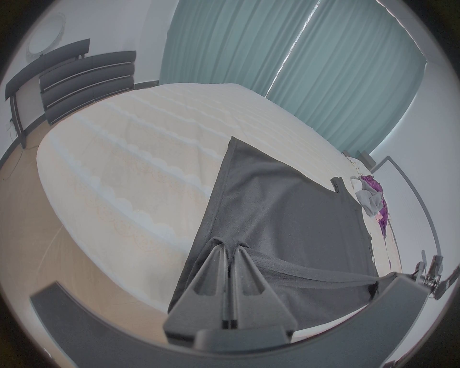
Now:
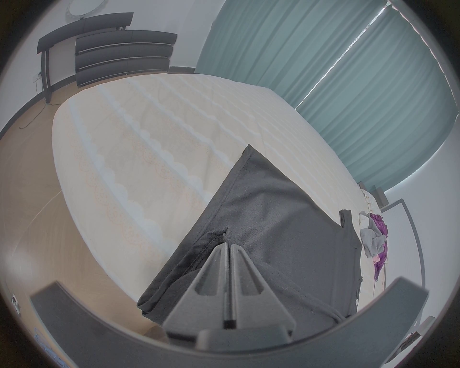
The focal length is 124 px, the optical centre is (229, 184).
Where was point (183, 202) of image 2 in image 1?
[187, 200]
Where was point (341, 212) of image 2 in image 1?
[332, 180]
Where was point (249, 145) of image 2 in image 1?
[232, 137]
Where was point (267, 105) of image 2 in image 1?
[239, 99]
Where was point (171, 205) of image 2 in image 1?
[176, 205]
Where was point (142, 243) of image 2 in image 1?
[157, 247]
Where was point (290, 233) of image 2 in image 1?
[291, 206]
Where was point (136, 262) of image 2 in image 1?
[156, 268]
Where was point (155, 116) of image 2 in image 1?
[138, 130]
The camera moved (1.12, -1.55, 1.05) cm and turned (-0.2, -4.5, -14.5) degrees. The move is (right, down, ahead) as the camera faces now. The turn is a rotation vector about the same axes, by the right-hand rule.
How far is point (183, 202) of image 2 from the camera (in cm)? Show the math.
Match in image 1: (187, 200)
Lens distortion: small
Corrected for the turn = (187, 200) rotated by (0.2, 4.5, 14.5) degrees = (195, 190)
Shift in x = 195 - 183 = 12 px
Pixels from centre = 195 - 229 = -34 px
Depth = (focal length * move right - pixels from centre * move ahead) / shift = (124 * 1.12 - (-34) * 1.05) / 12 = (138.88 - (-35.7)) / 12 = 174.58 / 12 = 14.5 cm
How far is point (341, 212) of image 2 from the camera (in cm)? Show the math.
Match in image 1: (332, 180)
Lens distortion: too large to triangulate
Estimated depth ≈ 34.4 cm
